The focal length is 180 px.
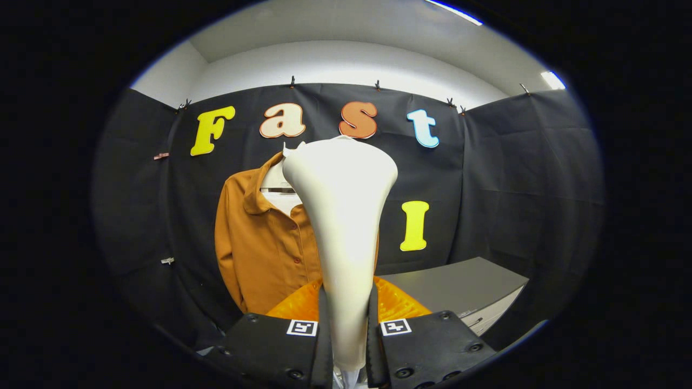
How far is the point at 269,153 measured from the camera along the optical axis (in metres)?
0.750

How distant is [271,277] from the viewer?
38.4cm

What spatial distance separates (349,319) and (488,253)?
1056mm

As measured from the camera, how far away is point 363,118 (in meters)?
0.810

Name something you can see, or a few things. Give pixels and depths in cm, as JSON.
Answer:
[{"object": "brown shirt", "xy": [260, 248], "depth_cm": 38.5}, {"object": "white garment steamer", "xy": [343, 215], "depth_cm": 10.7}]

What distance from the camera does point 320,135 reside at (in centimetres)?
78.6

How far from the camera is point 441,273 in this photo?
50.4cm

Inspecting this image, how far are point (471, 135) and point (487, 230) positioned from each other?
68.2 cm

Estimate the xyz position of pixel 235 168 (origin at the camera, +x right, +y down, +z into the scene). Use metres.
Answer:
(-0.560, -0.185, 0.721)

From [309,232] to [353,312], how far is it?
320mm

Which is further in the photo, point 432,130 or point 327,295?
point 432,130

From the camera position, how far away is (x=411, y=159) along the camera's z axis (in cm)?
87.0

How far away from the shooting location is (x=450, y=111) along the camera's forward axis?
889 mm

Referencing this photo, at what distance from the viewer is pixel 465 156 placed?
0.916 meters

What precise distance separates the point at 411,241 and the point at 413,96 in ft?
3.240

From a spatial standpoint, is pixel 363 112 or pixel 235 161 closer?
pixel 235 161

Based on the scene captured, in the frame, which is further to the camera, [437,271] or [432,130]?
[432,130]

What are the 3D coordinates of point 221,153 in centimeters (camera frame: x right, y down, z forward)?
(-65.7, -28.2, 69.6)
